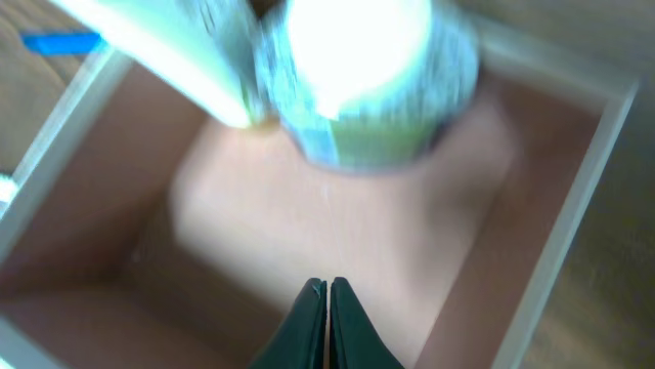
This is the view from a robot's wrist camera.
Please report how much more distance separates the camera from the surface at (168,208) than from the surface at (126,188). [centimeters]
3.7 centimeters.
Please report how much more distance separates the camera from the surface at (187,84) than from the surface at (335,305). [centimeters]
6.1 centimeters.
Please report how much more distance separates the camera from the surface at (184,203) than from the surface at (81,206). [centimeters]
6.0 centimeters.
camera to the surface at (63,336) distance pls
[centimeters]
14.5 centimeters.
How distant is the surface at (335,305) from the surface at (184,203) (centimeters)?
17.1 centimeters.
